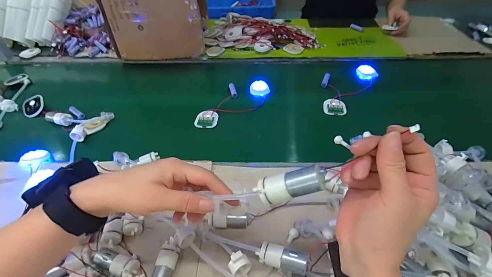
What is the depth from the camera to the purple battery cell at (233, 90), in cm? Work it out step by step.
Opposite edges: (230, 82), (235, 98)
Physical size across the line of sight ≈ 4.2 cm
Apparent size = √((235 − 230)² + (98 − 82)²) = 17 px
Focal length ≈ 260 px
Distance = focal length × physical size ÷ apparent size = 260 × 4.2 ÷ 17 = 64.2 cm
